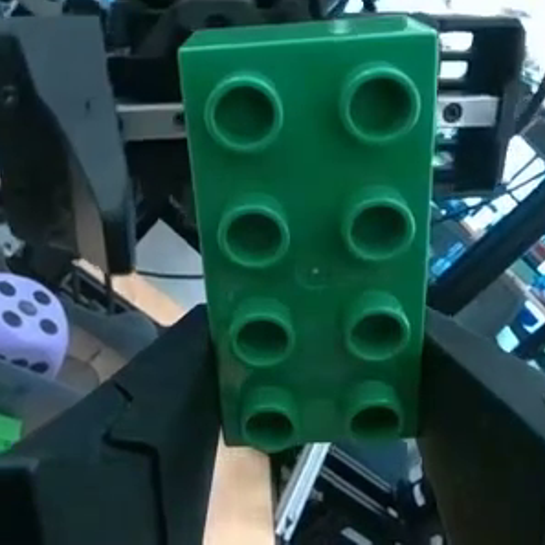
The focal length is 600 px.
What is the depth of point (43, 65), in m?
0.14
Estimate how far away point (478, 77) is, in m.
0.19
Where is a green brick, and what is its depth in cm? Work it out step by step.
Position in the image: (312, 228)
Edge pixels: (202, 244), (430, 221)
Apparent size = √((430 − 202)² + (244 − 221)²) = 229 px
Actual size ≈ 3.2 cm
Distance from the camera = focal length × actual size ÷ apparent size = 600 × 3.2 ÷ 229 = 8.4 cm
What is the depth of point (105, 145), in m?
0.13
